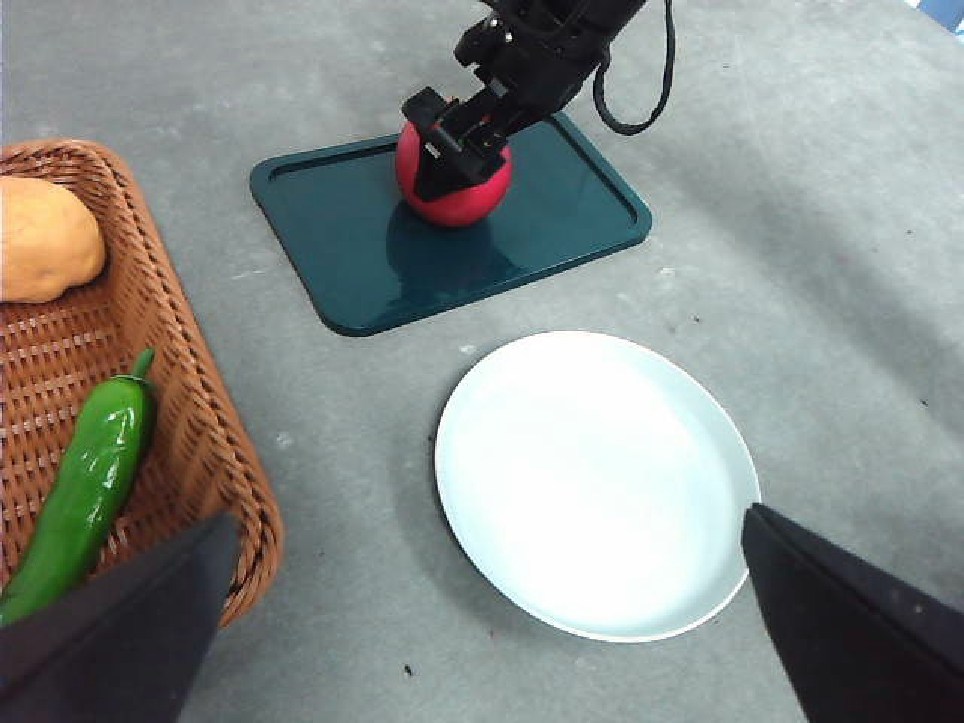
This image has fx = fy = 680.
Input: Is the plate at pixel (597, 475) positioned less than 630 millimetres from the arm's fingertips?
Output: Yes.
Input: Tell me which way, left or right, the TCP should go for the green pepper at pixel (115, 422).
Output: Left.
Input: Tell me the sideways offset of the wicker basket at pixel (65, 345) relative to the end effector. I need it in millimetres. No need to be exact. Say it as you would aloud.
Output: Left two hundred thirty-two millimetres.
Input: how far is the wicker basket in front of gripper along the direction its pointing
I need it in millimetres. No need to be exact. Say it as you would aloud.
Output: Two hundred forty-five millimetres.
